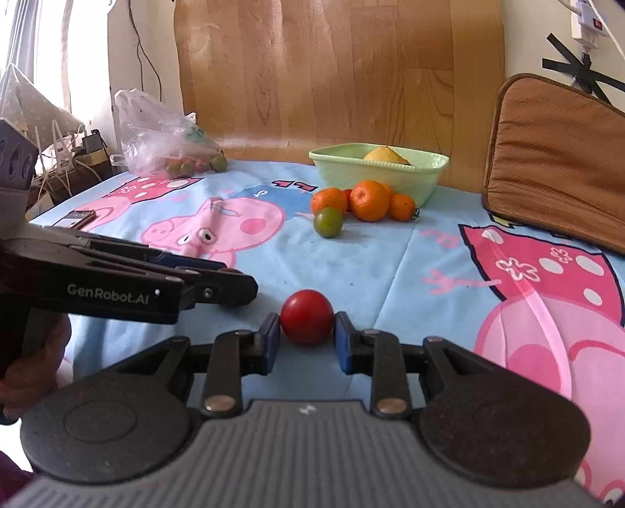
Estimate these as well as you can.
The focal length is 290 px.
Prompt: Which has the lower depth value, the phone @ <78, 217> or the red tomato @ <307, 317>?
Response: red tomato

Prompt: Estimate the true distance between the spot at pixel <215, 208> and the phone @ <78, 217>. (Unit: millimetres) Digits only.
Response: 237

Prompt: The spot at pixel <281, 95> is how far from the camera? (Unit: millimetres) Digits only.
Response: 544

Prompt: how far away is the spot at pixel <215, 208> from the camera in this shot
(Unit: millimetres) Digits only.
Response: 323

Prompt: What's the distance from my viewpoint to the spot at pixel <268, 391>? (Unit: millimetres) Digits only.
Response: 130

